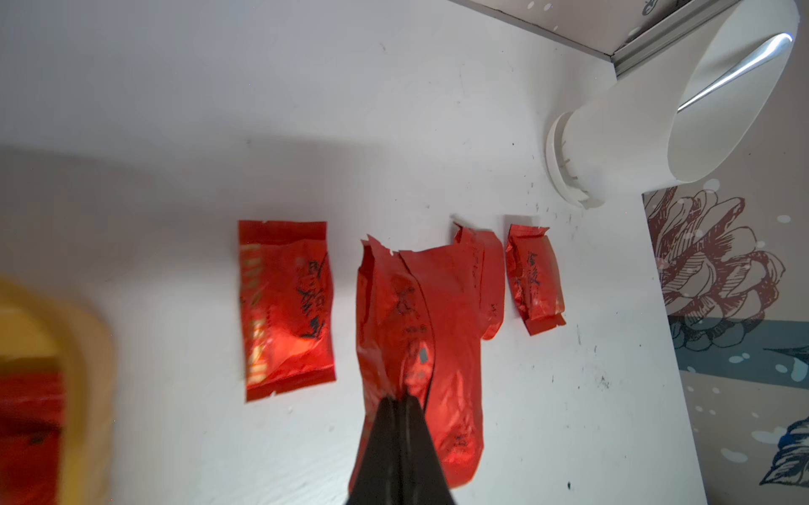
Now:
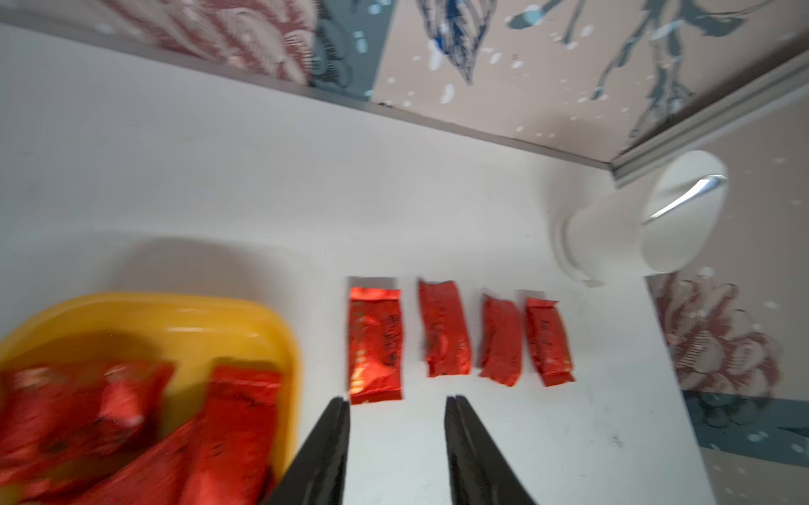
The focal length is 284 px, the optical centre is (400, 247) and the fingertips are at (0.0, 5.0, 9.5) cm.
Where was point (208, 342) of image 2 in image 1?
out of view
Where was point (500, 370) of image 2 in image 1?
[475, 322]
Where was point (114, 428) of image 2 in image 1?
out of view
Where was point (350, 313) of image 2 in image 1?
[240, 264]
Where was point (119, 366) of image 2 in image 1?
out of view
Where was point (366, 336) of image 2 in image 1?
[267, 298]
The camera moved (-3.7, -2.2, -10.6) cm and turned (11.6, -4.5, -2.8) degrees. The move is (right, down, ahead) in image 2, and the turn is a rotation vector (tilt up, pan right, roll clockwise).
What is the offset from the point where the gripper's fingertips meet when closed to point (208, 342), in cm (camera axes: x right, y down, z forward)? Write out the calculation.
Match in image 1: out of view, so can't triangulate
Depth: about 24.0 cm
Right of the camera: about -16.2 cm
Down from the camera: about 7.6 cm
From the fingertips = (right, down, depth) - fingertips = (-16.2, 7.6, 24.0) - (0.0, 5.0, 9.5) = (-16.2, 2.6, 14.5) cm
Between the fingers? no
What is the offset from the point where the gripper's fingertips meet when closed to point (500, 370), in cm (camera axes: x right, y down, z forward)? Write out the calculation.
Match in image 1: (475, 322)
Lens distortion: small, but non-square pixels can throw off triangulation
Depth: about 32.5 cm
Right of the camera: about 11.5 cm
Down from the camera: about 13.2 cm
From the fingertips = (right, down, depth) - fingertips = (11.5, 13.2, 32.5) - (0.0, 5.0, 9.5) = (11.5, 8.2, 23.0) cm
Between the fingers? no
